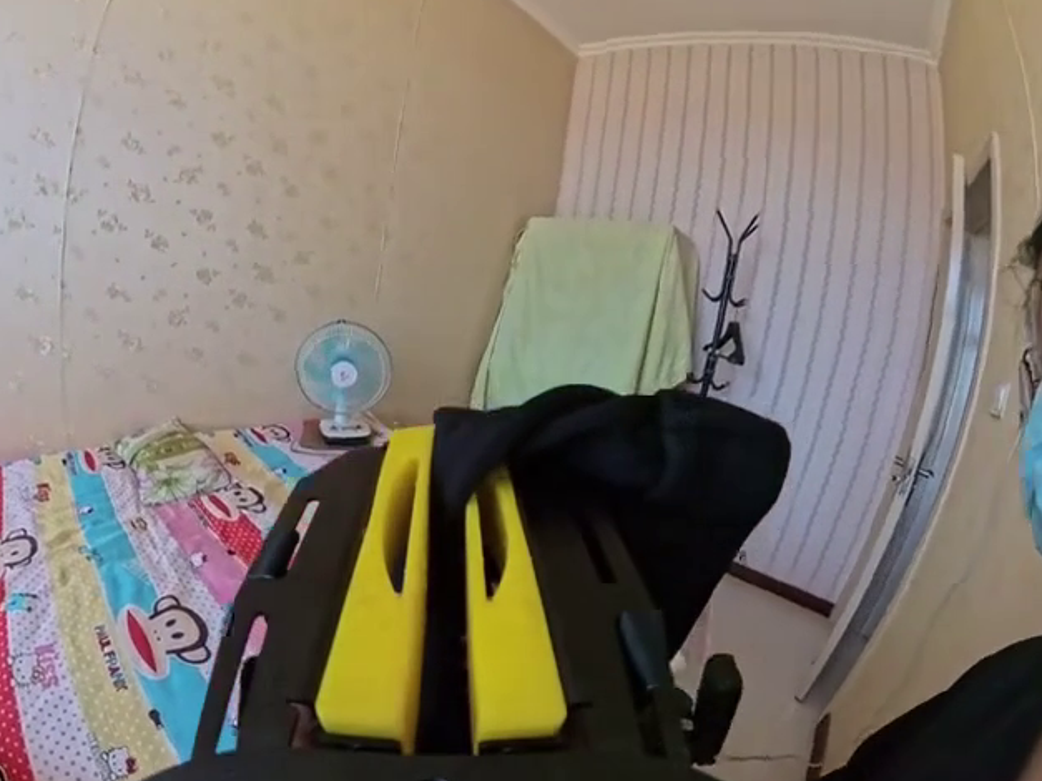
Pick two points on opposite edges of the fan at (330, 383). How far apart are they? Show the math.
Real size ≈ 31.8 cm
Edge pixels: (299, 383), (388, 383)
Apparent size = 388 − 299 = 89 px
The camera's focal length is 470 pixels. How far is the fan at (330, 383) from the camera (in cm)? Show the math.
Depth = focal length × real size ÷ apparent size = 470 × 31.8 ÷ 89 = 167.9 cm
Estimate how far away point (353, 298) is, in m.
1.844
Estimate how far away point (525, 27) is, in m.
1.924
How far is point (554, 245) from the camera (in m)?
2.221
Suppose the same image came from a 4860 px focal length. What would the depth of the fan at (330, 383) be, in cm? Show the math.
Depth = focal length × real size ÷ apparent size = 4860 × 31.8 ÷ 89 = 1736.5 cm
